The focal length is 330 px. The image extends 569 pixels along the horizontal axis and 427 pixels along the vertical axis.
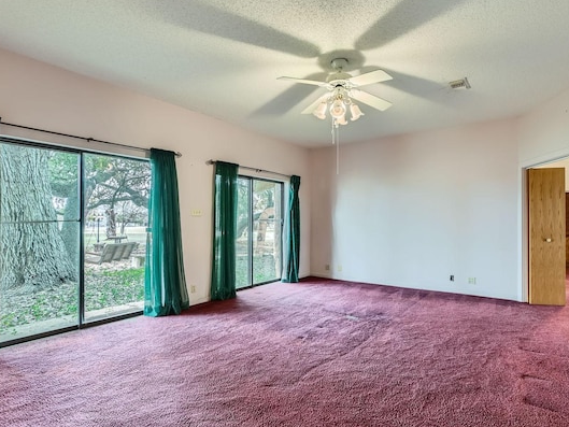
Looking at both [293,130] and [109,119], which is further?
[293,130]

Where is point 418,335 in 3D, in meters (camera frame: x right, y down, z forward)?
(1.49, 1.34, 3.56)

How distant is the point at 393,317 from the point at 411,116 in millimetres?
2956

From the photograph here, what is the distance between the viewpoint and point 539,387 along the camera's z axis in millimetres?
2397

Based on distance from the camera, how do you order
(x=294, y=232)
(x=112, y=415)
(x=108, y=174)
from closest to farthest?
(x=112, y=415), (x=108, y=174), (x=294, y=232)

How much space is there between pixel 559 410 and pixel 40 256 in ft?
15.6

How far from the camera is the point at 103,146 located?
3.99 metres

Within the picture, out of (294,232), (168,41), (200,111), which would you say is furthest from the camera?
(294,232)

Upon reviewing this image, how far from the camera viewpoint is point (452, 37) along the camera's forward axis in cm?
274

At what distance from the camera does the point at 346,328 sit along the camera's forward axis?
12.6 feet

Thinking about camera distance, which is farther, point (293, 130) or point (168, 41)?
point (293, 130)

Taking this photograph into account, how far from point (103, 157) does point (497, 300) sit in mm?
5893

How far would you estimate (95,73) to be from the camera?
373cm

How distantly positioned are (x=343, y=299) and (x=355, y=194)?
90.8 inches

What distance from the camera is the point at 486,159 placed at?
520 centimetres

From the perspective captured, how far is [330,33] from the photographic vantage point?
274 centimetres

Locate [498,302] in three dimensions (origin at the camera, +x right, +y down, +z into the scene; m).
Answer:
(3.23, 1.34, 4.80)

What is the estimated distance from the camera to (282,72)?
3.53 meters

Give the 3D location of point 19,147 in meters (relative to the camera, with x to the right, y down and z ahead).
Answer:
(-2.68, -0.67, 3.50)

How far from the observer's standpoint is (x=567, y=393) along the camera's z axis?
2311mm

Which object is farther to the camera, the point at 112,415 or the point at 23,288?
the point at 23,288

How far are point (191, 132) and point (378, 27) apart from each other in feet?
10.4

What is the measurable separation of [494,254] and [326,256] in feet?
10.3
